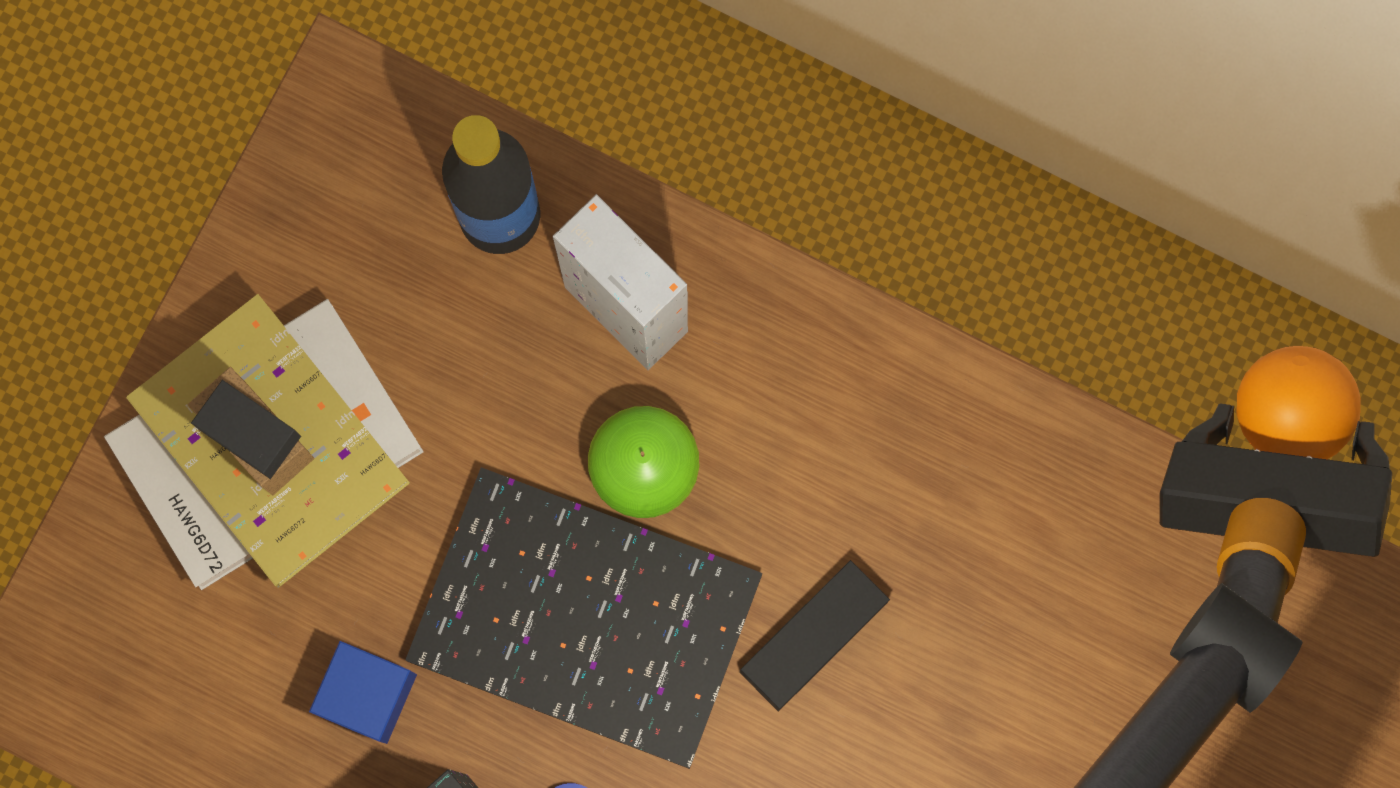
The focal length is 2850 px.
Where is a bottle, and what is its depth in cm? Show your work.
Position in the image: (490, 187)
Edge pixels: (449, 198), (530, 170)
Size in pixels = √((530 − 449)² + (198 − 170)²) = 86 px
Physical size ≈ 5.8 cm
Distance from the camera = focal length × physical size ÷ size in pixels = 2850 × 5.8 ÷ 86 = 192.2 cm
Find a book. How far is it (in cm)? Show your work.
Position in the image: (584, 617)
Edge pixels: (443, 564), (725, 670)
Size in pixels = √((725 − 443)² + (670 − 564)²) = 301 px
Physical size ≈ 21.4 cm
Distance from the camera = focal length × physical size ÷ size in pixels = 2850 × 21.4 ÷ 301 = 202.6 cm
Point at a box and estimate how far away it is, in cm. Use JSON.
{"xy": [622, 282], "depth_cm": 189.2}
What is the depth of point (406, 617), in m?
2.039
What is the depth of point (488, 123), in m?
1.858
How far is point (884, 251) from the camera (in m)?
2.816
